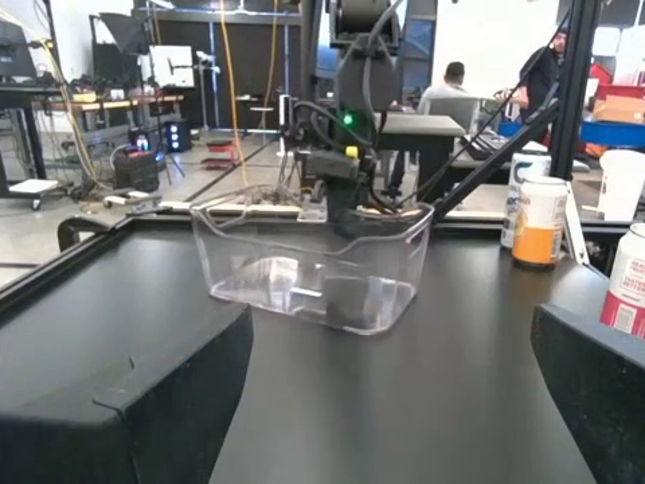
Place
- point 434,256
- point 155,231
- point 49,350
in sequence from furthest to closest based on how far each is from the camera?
point 155,231 > point 434,256 > point 49,350

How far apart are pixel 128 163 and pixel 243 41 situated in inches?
57.83

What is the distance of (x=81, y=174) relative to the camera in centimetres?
401.5

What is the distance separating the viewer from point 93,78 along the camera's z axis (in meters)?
3.39

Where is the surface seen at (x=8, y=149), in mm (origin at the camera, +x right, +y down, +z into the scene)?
(-2778, -818, 4115)

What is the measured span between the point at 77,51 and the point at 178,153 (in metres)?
1.15

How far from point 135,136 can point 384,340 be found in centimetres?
388.8

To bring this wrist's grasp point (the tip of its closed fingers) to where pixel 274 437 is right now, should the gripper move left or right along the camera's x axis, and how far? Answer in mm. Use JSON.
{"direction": "left", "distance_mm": 54}

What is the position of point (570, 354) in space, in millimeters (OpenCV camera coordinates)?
(52, 24, 86)

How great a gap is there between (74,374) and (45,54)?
13.310ft

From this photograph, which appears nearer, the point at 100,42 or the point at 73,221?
the point at 73,221

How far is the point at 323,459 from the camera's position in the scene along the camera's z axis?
11.72 inches

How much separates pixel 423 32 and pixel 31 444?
4.18m

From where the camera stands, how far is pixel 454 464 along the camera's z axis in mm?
289

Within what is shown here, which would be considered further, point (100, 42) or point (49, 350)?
point (100, 42)

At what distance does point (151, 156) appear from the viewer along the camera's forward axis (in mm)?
3797

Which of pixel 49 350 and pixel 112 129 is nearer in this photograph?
pixel 49 350

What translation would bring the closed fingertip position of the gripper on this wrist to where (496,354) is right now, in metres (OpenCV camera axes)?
(0.150, 0.089, 0.302)

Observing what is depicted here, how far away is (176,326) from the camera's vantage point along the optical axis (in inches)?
18.56

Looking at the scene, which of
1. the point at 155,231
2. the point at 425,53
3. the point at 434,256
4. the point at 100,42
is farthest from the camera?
the point at 425,53

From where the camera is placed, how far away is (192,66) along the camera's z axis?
407.8 cm

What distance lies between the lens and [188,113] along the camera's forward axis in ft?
13.92

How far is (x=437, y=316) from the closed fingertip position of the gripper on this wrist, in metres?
0.39

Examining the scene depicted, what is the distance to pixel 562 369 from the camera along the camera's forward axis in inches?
3.51

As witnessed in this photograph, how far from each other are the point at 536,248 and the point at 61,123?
13.715 ft

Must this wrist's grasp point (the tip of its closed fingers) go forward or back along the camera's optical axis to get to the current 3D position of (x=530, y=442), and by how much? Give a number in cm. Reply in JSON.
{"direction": "forward", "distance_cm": 19.5}

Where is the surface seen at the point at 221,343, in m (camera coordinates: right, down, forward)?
(-0.020, 0.020, 0.087)
